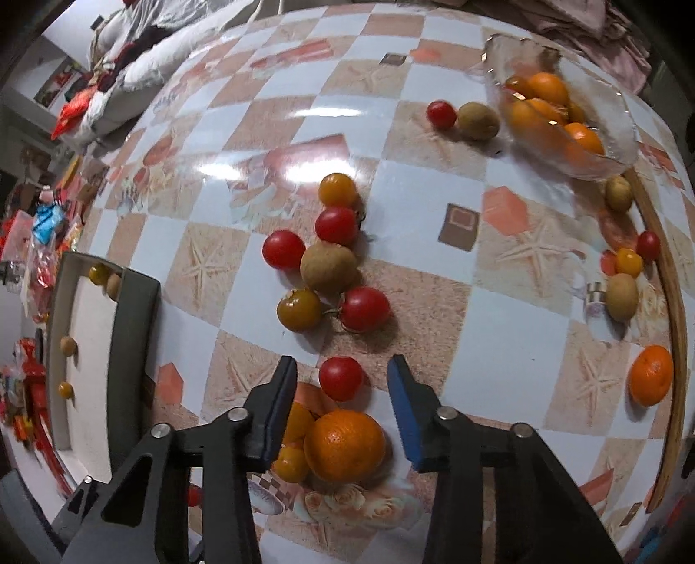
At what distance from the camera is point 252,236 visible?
0.16m

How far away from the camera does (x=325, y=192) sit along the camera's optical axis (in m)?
0.14

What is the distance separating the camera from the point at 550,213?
0.391ft

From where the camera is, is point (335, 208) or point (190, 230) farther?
point (190, 230)

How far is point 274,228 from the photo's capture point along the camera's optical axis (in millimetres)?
155

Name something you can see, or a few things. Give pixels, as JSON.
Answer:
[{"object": "glass bowl", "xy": [616, 113]}, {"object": "brown fruit", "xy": [622, 296]}]

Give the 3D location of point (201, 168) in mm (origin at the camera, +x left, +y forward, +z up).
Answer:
(117, 183, 107)

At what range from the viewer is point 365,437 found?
0.10 metres

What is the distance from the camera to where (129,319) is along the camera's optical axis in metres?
0.15

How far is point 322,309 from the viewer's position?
0.13m

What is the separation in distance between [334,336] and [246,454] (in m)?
0.08

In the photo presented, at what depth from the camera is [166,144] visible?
0.686ft

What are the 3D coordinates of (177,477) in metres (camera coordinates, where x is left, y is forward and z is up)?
(0.048, 0.054, -0.053)

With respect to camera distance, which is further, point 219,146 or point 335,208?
point 219,146

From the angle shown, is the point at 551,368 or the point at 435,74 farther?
the point at 435,74

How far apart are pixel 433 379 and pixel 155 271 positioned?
0.21 meters

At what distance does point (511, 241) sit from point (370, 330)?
92mm

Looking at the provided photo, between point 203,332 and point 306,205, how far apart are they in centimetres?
10.3
